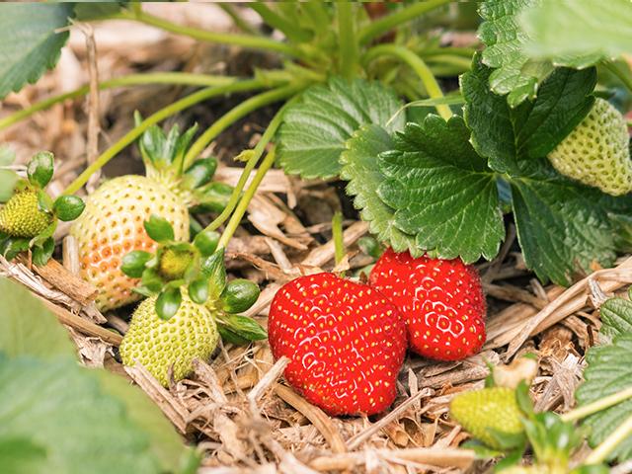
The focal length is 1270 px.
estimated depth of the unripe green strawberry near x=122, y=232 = 32.5 centimetres.
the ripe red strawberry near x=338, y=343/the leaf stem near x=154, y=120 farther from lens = The leaf stem.
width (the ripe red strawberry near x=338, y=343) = 3.0 centimetres.
